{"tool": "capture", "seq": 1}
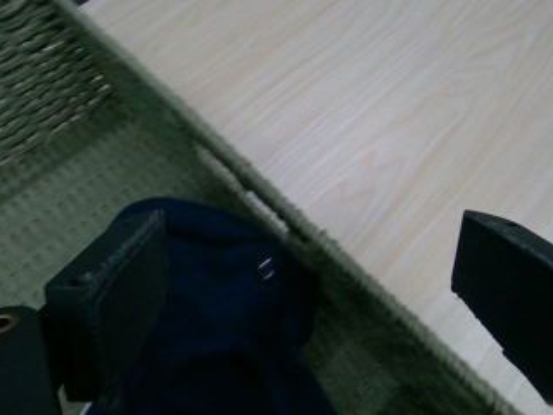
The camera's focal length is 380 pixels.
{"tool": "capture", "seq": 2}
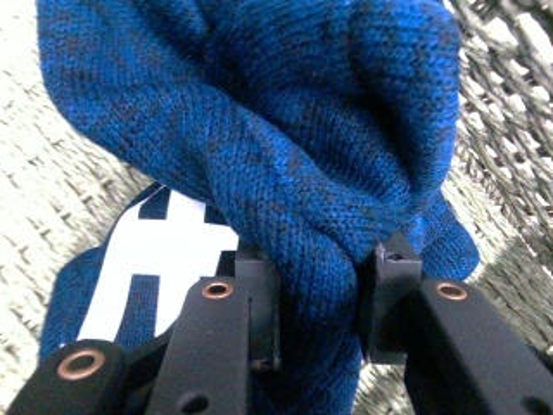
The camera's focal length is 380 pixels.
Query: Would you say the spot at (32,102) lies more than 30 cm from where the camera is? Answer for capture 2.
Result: no
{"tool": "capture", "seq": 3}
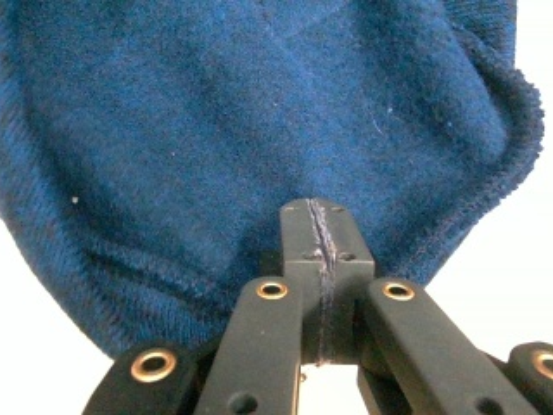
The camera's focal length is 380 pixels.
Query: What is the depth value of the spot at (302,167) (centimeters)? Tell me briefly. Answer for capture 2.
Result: I'd estimate 8.1 cm.
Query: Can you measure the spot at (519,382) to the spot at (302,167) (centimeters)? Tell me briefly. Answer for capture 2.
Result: My estimate is 5.3 cm.
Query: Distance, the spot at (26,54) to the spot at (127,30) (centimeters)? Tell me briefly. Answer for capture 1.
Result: Around 14.3 cm.
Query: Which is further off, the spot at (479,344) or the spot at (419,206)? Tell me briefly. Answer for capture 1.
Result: the spot at (419,206)
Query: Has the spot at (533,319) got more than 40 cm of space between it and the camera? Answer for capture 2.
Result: no
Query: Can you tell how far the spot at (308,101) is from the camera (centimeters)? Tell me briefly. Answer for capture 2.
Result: About 8.7 cm.
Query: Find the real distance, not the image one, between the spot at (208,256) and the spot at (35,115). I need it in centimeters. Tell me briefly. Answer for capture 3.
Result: It's about 6.1 cm.
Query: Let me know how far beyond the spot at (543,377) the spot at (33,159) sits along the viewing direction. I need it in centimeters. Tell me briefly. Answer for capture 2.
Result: Roughly 9.8 cm.
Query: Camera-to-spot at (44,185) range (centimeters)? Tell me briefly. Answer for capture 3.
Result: I'd say 9.7 cm.
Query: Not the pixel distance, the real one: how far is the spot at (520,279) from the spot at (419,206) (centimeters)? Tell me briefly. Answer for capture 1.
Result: About 22.6 cm apart.
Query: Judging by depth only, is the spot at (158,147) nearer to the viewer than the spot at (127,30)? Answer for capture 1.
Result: yes
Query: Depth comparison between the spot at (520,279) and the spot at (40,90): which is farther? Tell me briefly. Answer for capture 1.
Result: Farther: the spot at (40,90)
